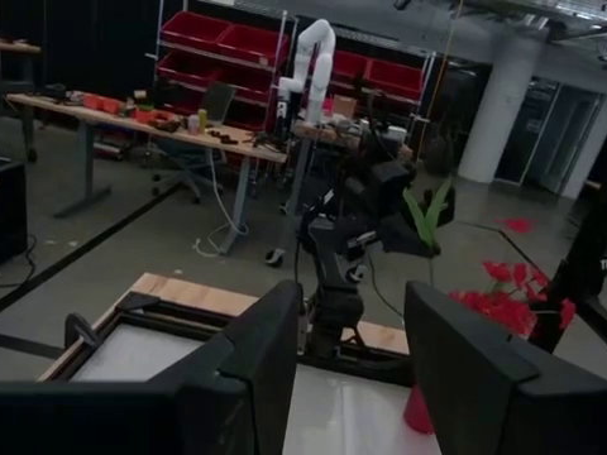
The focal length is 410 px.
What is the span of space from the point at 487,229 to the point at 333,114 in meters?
2.836

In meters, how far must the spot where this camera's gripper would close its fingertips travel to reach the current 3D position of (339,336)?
0.658

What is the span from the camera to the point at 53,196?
3.295 m

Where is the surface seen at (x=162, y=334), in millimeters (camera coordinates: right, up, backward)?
(-251, -191, -737)

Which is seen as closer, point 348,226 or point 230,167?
point 348,226

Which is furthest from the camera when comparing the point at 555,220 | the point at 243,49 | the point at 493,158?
the point at 493,158

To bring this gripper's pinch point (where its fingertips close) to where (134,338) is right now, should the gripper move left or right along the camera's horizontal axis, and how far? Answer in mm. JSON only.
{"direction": "left", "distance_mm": 305}

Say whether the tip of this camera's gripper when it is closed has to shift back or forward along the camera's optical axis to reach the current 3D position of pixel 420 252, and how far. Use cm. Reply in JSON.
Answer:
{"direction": "forward", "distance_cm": 43.3}

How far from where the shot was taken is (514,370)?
0.197 ft

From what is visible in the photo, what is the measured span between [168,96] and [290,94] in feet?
4.046

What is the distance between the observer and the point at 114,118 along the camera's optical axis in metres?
2.768

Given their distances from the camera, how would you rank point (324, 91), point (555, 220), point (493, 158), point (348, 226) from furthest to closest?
point (493, 158), point (555, 220), point (324, 91), point (348, 226)

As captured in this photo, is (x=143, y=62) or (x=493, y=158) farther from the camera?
(x=493, y=158)

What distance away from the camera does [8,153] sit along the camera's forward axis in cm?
374.9

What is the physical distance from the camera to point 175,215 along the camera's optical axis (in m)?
3.434

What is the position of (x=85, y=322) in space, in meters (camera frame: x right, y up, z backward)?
(-0.357, -0.156, -0.679)

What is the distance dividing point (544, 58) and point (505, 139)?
3.786ft

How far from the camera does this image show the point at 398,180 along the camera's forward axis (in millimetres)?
555

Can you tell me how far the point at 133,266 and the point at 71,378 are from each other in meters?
2.119

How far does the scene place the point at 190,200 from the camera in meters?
3.847

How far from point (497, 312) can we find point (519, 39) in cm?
604.3

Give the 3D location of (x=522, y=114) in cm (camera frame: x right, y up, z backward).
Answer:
(315.1, 162.7, -574.0)

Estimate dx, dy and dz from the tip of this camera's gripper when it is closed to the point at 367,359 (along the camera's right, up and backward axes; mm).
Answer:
(107, -231, -661)

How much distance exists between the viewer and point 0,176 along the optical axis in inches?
84.94

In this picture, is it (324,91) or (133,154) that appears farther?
(133,154)

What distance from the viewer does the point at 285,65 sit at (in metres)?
3.890

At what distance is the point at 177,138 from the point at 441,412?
2.865 meters
